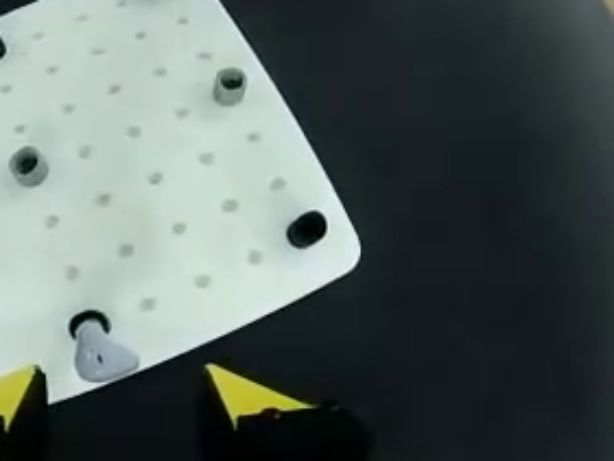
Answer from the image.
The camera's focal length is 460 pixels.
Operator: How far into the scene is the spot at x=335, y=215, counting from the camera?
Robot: 0.174 metres
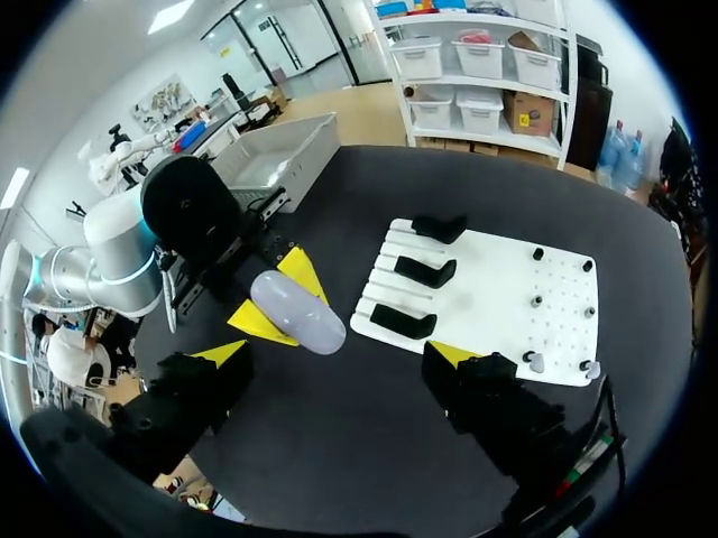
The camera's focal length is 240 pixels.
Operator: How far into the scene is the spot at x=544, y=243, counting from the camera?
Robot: 0.221 metres
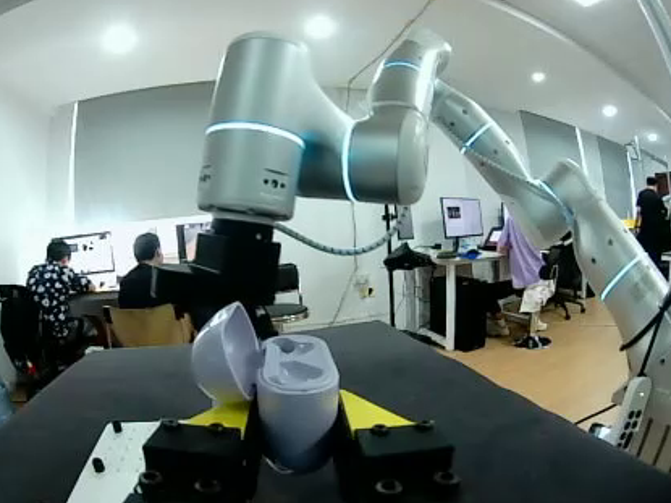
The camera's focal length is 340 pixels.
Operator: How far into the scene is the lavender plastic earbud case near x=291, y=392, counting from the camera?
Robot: 0.091 metres
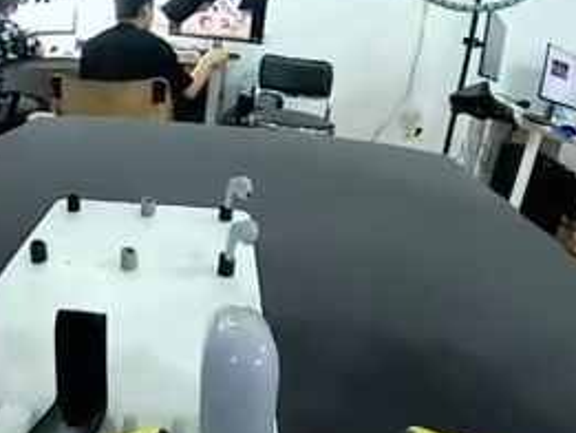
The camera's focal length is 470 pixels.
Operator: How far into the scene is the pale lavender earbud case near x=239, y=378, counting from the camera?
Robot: 0.123 metres
